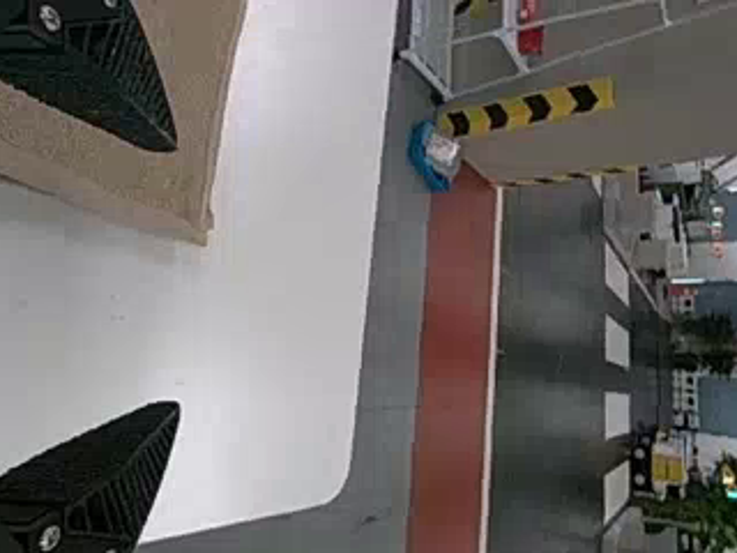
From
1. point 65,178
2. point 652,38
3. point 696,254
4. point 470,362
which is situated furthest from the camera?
point 696,254

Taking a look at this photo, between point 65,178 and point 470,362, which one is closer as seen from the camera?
point 65,178

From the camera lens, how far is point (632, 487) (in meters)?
7.371

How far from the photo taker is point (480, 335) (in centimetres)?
284.3

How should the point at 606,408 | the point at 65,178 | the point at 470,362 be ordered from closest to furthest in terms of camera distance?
1. the point at 65,178
2. the point at 470,362
3. the point at 606,408

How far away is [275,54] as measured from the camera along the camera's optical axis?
0.438 metres

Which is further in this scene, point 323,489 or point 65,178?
point 323,489

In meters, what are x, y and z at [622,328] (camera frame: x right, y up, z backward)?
(3.669, -0.748, -7.120)

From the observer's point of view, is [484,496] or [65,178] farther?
[484,496]

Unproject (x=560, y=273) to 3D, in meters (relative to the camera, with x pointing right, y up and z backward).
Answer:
(1.712, 0.030, -4.415)

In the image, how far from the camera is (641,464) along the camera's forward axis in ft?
24.401

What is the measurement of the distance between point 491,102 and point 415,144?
41.9 centimetres

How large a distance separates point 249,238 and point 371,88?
255mm

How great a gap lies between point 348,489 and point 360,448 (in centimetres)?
14.9

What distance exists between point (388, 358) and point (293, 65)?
1671 mm

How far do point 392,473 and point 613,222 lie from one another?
5.609 metres

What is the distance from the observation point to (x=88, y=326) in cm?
30.0

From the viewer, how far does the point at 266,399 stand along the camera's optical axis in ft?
1.356

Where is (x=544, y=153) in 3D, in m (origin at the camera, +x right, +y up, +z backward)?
(0.905, 0.632, -2.543)

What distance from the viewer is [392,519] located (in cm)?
203.3

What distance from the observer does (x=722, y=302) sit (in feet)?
33.662

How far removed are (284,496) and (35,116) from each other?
332mm

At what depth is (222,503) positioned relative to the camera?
37.2 centimetres
